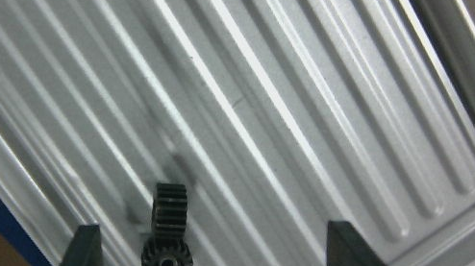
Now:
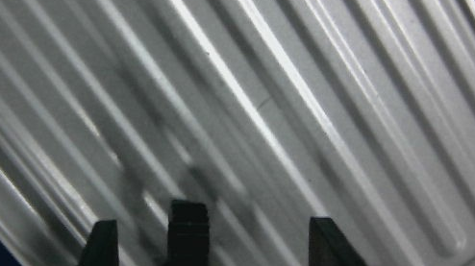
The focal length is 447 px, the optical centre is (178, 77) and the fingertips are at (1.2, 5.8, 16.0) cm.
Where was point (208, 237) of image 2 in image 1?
[186, 215]
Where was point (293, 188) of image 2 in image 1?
[261, 176]
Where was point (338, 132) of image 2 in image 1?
[301, 129]
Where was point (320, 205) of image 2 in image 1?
[284, 191]
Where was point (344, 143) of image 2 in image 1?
[305, 139]
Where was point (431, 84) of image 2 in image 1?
[380, 91]
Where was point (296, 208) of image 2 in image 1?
[263, 194]
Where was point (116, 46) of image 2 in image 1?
[115, 48]
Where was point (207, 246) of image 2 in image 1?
[184, 222]
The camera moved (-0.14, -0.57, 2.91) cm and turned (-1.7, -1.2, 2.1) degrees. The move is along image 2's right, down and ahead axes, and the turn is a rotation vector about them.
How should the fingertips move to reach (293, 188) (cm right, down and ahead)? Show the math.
In image 1: (261, 176)
Lens distortion: small
With the camera's turn undone = (261, 176) rotated by (1.7, 1.2, -2.1) degrees = (274, 159)
Disparity in y = 159 - 188 = -29 px
Pixels from centre = 159 - 77 = 82 px
Depth = (focal length × move down - pixels from centre × move ahead) / disparity = (447 × (-0.57) - 82 × 2.91) / (-29) = (-254.79 - 238.62) / (-29) = -493.41 / (-29) = 17.0 cm
Right of the camera = (x - centre x) × depth / focal length = (293 - 178) × 17.0 / 447 = 4.4 cm
Down from the camera = (y - centre y) × depth / focal length = (188 - 77) × 17.0 / 447 = 4.2 cm
From the fingertips = (right, down, depth) - fingertips = (4.4, 4.2, 17.0) - (1.2, 5.8, 16.0) = (3.2, -1.6, 1.0) cm
Between the fingers? maybe
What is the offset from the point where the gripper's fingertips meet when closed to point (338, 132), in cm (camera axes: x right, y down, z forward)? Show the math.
In image 1: (301, 129)
Lens distortion: small
With the camera's turn undone = (301, 129) rotated by (1.7, 1.2, -2.1) degrees = (312, 111)
Disparity in x = 312 - 338 = -26 px
Pixels from centre = 312 - 178 = 134 px
Depth = (focal length × move right - pixels from centre × move ahead) / disparity = (447 × (-0.14) - 134 × 2.91) / (-26) = (-62.58 - 389.94) / (-26) = -452.52 / (-26) = 17.4 cm
Right of the camera = (x - centre x) × depth / focal length = (338 - 178) × 17.4 / 447 = 6.2 cm
Down from the camera = (y - centre y) × depth / focal length = (132 - 77) × 17.4 / 447 = 2.1 cm
From the fingertips = (right, down, depth) - fingertips = (6.2, 2.1, 17.4) - (1.2, 5.8, 16.0) = (5.0, -3.7, 1.4) cm
Between the fingers? no
